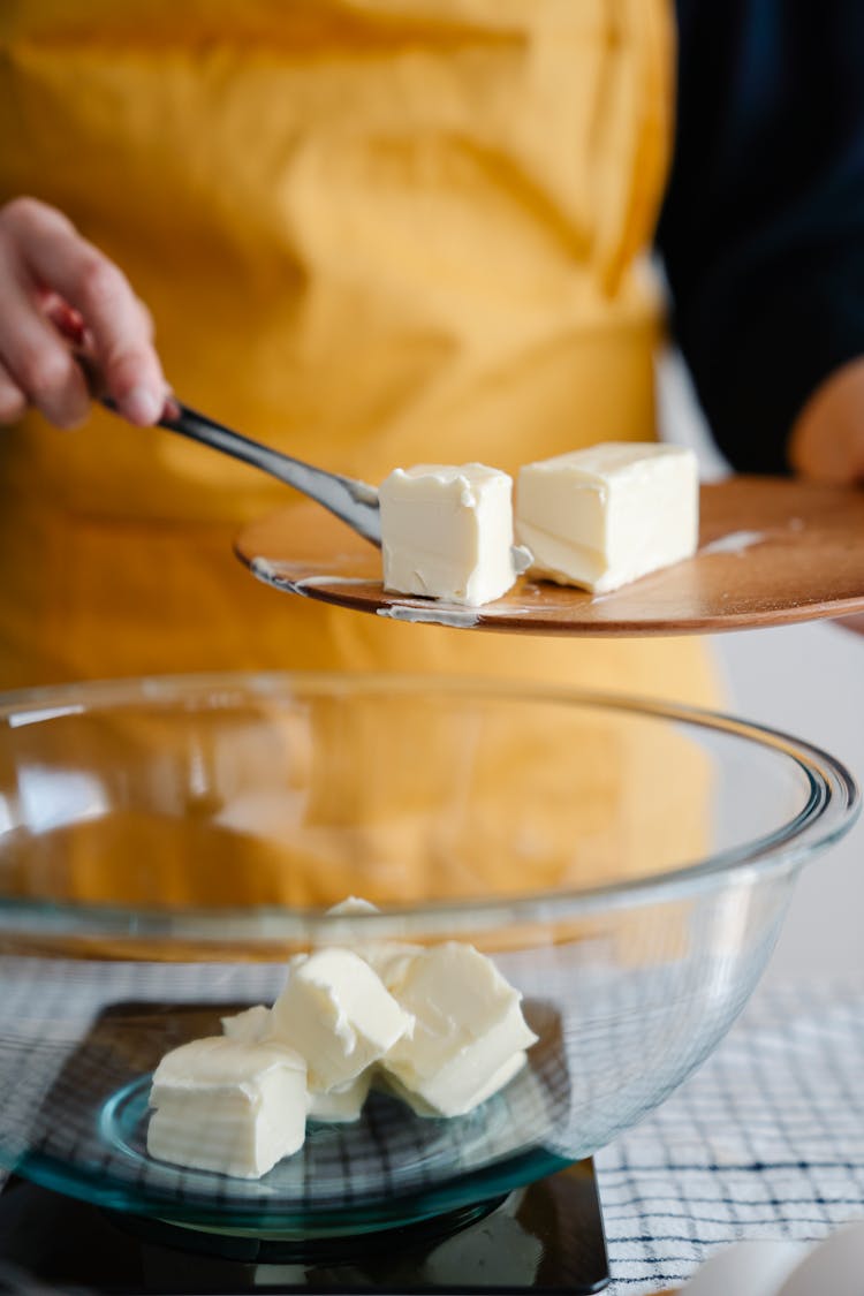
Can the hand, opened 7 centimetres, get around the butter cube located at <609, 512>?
yep

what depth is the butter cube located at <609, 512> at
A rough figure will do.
around 56 centimetres

